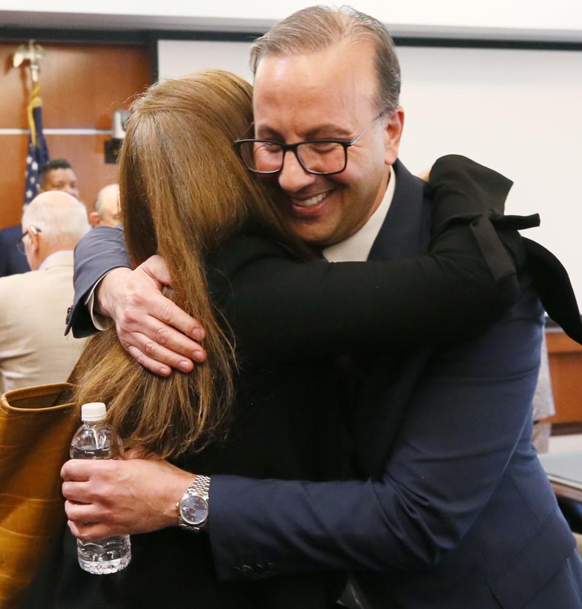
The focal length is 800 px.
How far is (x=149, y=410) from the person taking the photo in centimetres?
112

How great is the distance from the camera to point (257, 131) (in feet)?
4.14

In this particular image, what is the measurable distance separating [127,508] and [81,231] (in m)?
2.29

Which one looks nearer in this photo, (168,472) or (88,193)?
(168,472)

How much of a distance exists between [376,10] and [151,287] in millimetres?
3987

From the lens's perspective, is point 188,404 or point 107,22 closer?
point 188,404

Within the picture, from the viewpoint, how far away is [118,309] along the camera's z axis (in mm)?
1252

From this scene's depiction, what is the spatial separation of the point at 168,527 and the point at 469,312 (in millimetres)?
534

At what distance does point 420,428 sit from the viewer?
1173 mm

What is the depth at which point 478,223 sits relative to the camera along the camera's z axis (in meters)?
1.16

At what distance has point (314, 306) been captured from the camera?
1101 millimetres

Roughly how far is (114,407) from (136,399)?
33 mm

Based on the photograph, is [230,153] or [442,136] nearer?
[230,153]

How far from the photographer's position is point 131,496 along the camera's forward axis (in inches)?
44.1

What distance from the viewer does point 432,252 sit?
116cm

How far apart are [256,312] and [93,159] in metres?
4.17

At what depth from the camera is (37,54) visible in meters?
4.83

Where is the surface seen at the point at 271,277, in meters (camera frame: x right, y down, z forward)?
(-0.03, -0.04, 1.13)

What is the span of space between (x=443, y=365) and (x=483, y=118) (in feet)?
14.3

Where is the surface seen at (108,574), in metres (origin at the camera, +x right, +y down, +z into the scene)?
(-0.26, 0.38, 1.12)

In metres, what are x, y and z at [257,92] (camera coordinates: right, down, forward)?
(-0.05, -0.34, 1.28)
